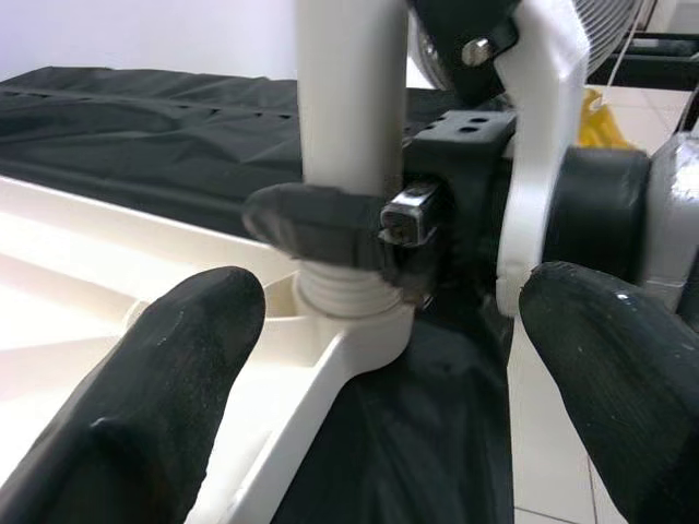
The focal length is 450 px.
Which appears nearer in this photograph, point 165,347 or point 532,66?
point 165,347

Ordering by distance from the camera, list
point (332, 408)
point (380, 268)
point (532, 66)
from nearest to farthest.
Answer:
point (532, 66) < point (380, 268) < point (332, 408)

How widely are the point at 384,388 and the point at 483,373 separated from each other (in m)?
0.045

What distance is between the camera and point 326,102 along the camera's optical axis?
5.60 inches

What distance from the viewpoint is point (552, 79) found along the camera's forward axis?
0.343 feet

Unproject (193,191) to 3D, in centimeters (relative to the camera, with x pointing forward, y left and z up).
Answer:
(31.2, 11.6, 5.3)

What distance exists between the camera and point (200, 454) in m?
0.067

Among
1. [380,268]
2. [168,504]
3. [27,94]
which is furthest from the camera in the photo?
[27,94]

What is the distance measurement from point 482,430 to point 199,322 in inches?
5.71

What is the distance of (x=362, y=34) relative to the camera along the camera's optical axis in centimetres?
13.0

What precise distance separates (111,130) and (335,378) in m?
0.346

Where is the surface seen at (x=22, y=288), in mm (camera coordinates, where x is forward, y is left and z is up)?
(241, 185, -12)

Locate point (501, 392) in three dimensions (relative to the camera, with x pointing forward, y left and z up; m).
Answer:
(0.192, -0.063, -0.055)

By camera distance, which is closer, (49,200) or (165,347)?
(165,347)

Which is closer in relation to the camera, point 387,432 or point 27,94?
point 387,432

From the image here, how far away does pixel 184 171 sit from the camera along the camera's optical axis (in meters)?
0.334

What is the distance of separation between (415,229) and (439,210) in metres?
0.014

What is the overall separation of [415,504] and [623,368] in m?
0.114

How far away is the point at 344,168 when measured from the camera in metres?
0.150

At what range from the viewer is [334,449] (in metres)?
0.171

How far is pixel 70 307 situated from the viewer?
0.230 m

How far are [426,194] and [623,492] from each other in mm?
81

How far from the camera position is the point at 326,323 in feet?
0.614
